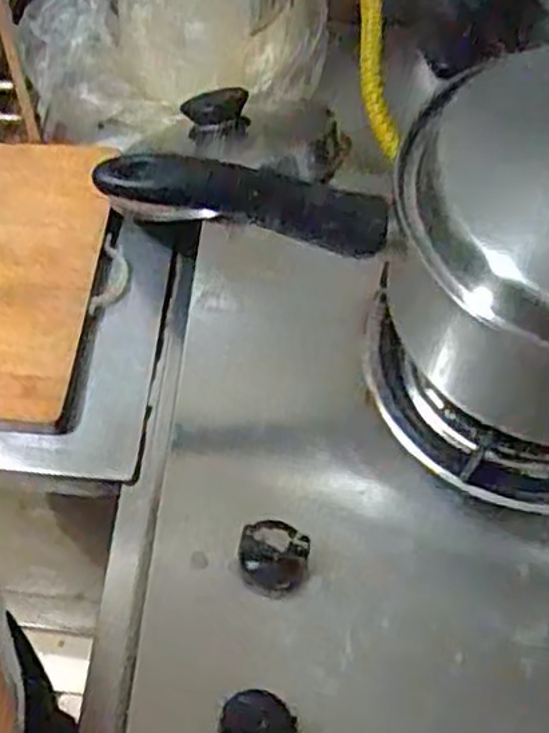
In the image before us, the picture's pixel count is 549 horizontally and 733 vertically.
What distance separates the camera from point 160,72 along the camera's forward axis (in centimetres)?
77.6

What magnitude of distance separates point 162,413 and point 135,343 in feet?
0.233

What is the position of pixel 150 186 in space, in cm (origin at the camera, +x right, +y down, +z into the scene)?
(-6.3, -9.0, 41.6)

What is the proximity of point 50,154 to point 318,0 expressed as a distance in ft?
0.915

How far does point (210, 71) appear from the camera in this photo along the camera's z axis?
770 millimetres

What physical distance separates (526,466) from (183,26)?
474 mm

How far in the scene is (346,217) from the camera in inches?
17.87

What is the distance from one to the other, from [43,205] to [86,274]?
101 mm

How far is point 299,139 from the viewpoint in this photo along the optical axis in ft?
2.249

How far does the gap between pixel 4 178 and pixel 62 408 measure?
0.245 metres

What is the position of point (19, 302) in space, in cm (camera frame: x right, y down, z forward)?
(-20.3, -5.0, 64.5)

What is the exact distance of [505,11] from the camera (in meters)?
0.784

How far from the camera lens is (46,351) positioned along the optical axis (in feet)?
2.054

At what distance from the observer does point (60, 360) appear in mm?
621

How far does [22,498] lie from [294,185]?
1.085 ft

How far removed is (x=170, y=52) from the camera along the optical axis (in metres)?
0.760

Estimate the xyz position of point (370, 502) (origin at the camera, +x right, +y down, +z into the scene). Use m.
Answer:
(0.069, 0.102, 0.642)

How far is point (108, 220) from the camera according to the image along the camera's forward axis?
0.694m
